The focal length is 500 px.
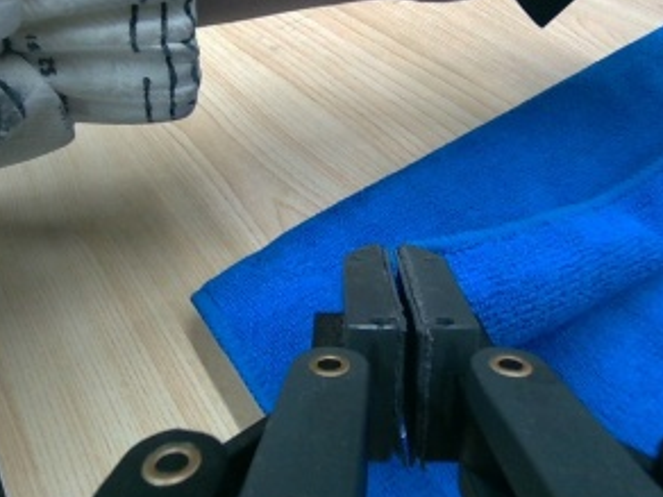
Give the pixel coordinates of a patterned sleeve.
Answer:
[35, 51]

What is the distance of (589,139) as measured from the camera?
229 millimetres

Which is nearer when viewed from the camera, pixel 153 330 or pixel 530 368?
pixel 530 368

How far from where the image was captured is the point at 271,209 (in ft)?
0.712

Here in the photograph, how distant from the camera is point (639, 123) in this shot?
0.763 ft

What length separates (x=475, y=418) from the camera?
69 millimetres

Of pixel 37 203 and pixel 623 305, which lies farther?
pixel 37 203

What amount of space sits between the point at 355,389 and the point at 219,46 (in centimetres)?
29.3

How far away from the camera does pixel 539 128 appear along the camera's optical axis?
0.772 ft

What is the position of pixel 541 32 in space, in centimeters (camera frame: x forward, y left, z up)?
(29.6, -12.8, 13.1)

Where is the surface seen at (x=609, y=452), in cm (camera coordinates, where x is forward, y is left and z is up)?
(5.2, -3.0, -2.2)

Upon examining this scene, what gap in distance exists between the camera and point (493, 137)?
0.233 m

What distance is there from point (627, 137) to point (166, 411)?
0.231m

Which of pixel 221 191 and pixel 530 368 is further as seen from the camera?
pixel 221 191

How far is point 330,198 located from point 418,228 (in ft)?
0.141

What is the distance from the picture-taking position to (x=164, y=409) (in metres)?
0.163

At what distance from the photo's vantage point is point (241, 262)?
192 millimetres

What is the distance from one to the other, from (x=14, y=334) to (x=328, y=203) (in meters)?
0.131
